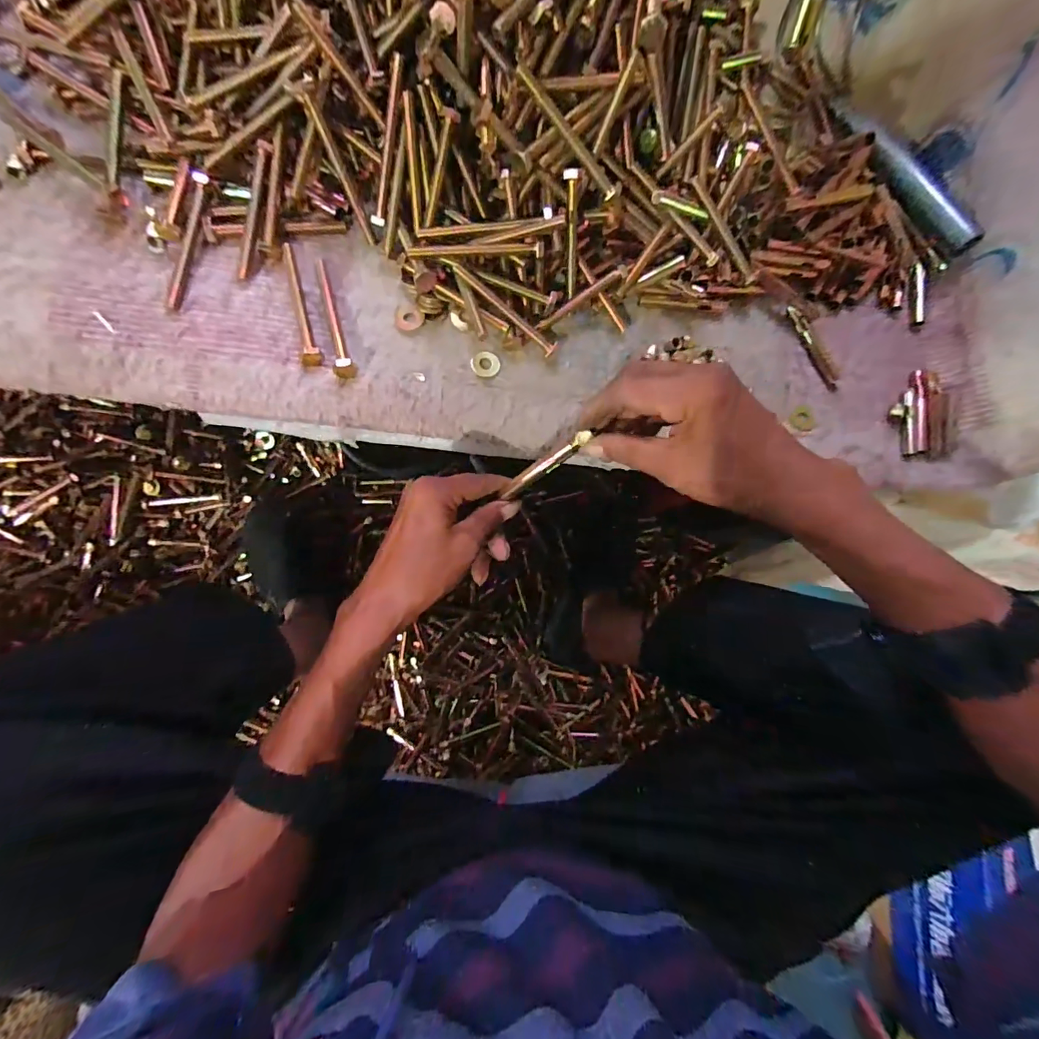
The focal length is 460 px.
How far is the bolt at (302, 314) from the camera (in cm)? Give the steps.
Endpoints: (289, 243), (311, 368)
Actual span ≈ 9.9 cm
Span in the image = √((311 - 289)² + (368 - 243)²) = 127 px
Depth = focal length × actual span / span in the image = 460 × 9.9 / 127 = 35.9 cm
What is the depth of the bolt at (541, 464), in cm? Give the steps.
Endpoints: (500, 499), (591, 430)
Actual span ≈ 8.4 cm
Span in the image = √((591 - 500)² + (499 - 430)²) = 114 px
Depth = focal length × actual span / span in the image = 460 × 8.4 / 114 = 33.9 cm
